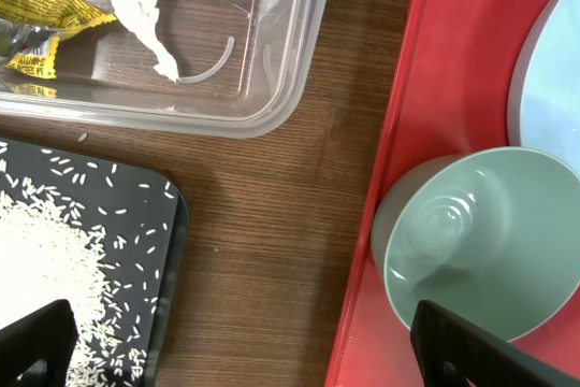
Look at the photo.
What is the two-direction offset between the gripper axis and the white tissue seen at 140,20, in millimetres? The in-plane displacement from the gripper axis to the white tissue seen at 140,20 amounts to 55mm to the left and 74mm up.
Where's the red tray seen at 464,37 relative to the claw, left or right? Right!
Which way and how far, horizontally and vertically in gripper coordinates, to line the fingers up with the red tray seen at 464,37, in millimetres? To center the red tray seen at 464,37 on the tool axis, the gripper moves 130mm to the right and 66mm up.
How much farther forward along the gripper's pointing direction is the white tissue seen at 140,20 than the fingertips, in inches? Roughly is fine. Around 5in forward.
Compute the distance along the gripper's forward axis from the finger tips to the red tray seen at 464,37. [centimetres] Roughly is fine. Looks like 16cm.
